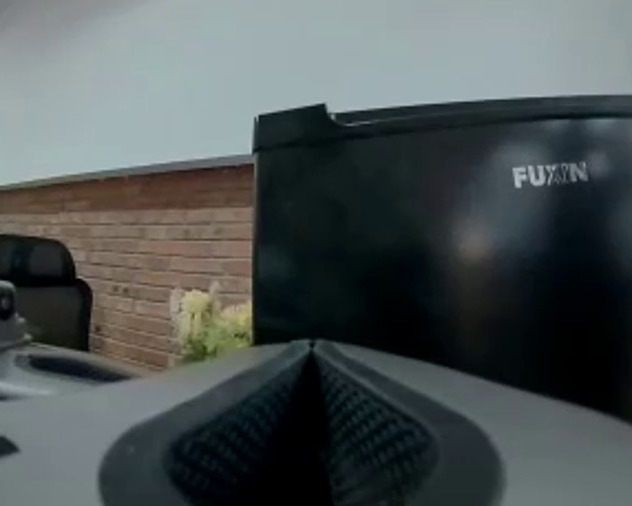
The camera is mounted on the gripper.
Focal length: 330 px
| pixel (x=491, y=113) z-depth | 19.3 centimetres |
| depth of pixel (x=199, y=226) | 117.2 centimetres |
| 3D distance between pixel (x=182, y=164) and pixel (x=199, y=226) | 23.2 centimetres |
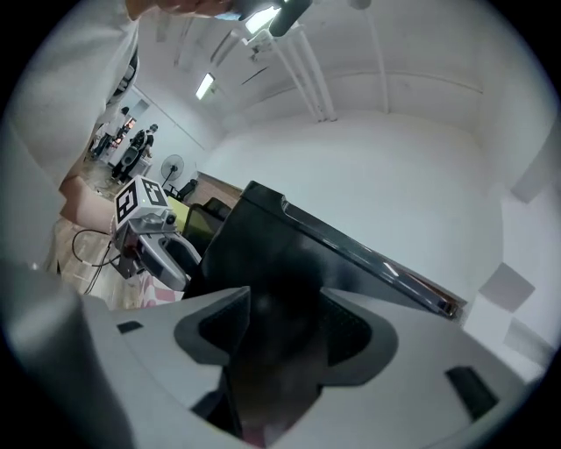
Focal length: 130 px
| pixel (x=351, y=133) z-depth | 117.7 centimetres |
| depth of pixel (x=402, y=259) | 59.4 centimetres |
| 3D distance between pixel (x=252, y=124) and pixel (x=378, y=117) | 294.0 centimetres |
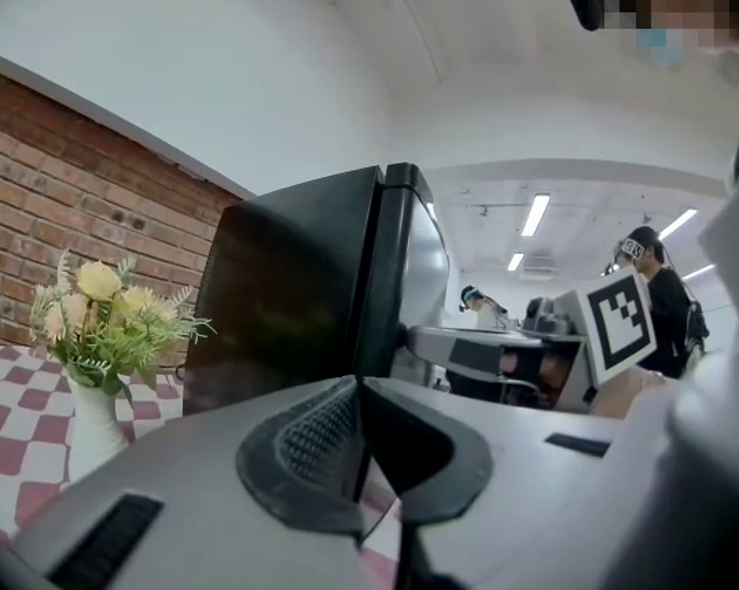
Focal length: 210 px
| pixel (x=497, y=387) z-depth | 16.2 centimetres |
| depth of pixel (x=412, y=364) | 20.7 centimetres |
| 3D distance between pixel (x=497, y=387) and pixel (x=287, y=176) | 93.5 centimetres |
